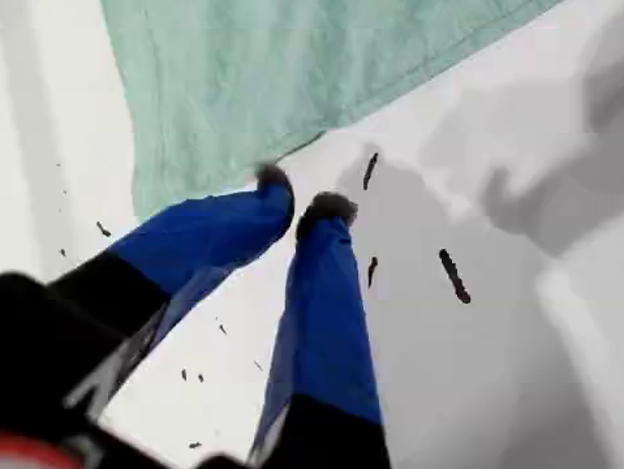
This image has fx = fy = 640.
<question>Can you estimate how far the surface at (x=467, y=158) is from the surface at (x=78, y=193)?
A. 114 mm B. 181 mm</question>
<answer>B. 181 mm</answer>
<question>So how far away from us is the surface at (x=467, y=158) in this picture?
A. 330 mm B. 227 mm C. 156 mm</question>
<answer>C. 156 mm</answer>
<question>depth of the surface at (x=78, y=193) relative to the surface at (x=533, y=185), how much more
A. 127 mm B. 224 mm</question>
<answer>A. 127 mm</answer>
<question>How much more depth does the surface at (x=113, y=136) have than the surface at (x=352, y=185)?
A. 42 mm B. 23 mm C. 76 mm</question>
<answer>C. 76 mm</answer>
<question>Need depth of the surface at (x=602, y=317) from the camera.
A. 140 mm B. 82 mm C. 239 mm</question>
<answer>A. 140 mm</answer>
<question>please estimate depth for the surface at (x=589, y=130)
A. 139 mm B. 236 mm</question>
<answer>A. 139 mm</answer>
